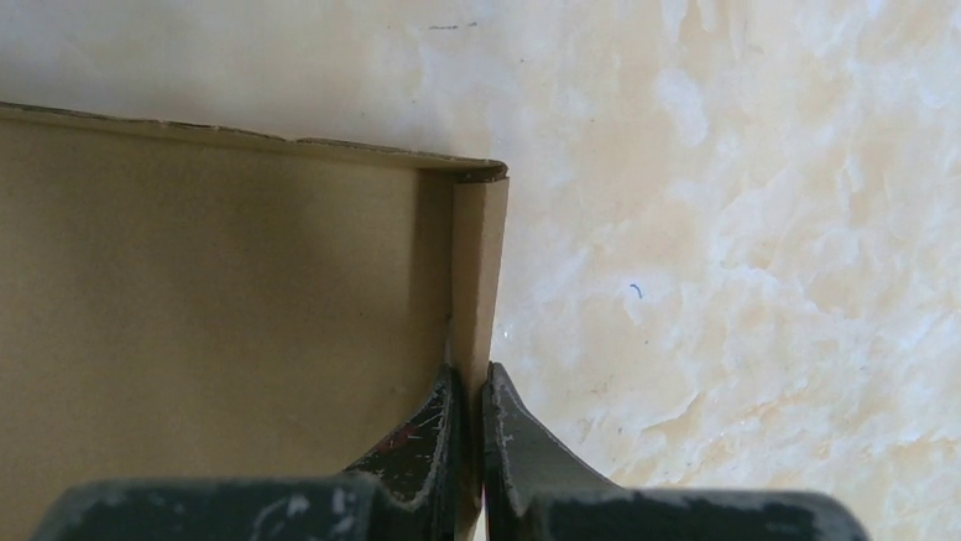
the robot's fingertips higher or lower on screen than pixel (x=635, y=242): lower
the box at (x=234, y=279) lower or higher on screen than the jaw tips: higher
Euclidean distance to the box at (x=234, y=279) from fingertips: 66 mm
